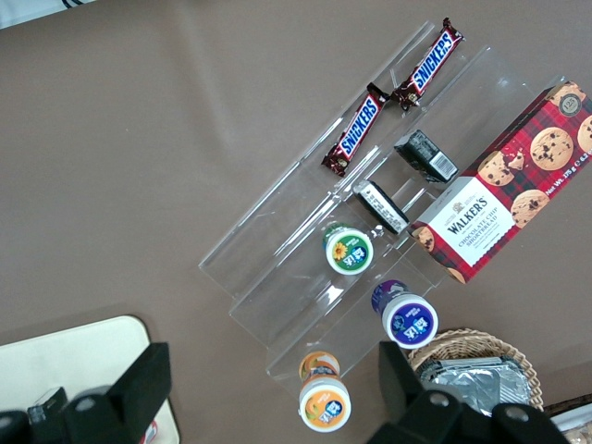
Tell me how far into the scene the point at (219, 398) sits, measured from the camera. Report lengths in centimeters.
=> Looks like 59.3 centimeters.
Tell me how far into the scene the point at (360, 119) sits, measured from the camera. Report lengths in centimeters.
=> Looks like 49.8 centimeters.
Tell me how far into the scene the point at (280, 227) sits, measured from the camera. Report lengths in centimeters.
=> Looks like 56.9 centimeters.
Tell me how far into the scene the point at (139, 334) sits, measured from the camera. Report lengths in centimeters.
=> Looks like 57.9 centimeters.
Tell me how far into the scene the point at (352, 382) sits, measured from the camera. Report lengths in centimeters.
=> Looks like 60.2 centimeters.
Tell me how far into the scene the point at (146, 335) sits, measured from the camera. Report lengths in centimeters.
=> Looks like 59.0 centimeters.
